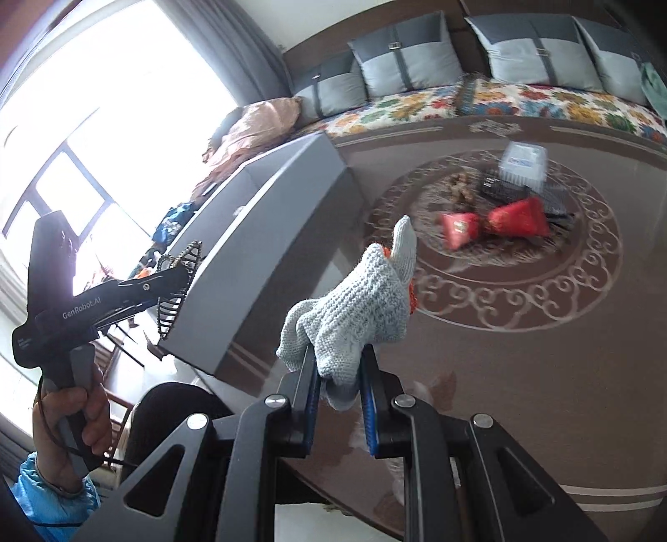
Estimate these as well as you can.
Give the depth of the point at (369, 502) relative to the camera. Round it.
16 cm

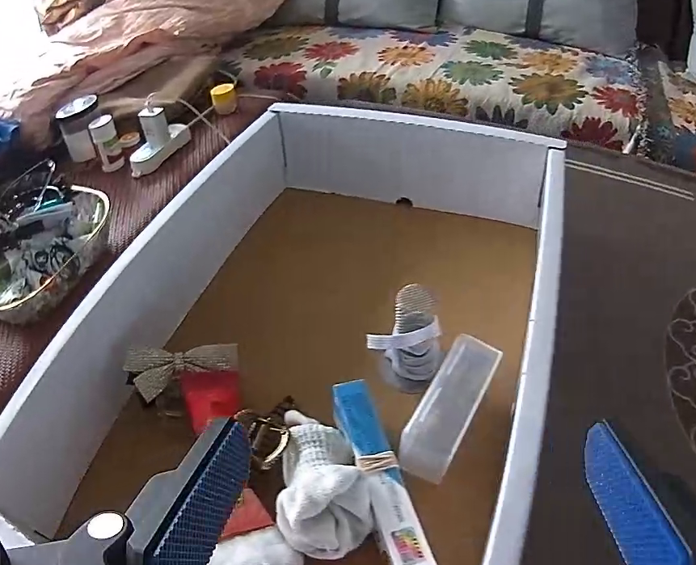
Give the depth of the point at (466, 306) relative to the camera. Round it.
43 cm

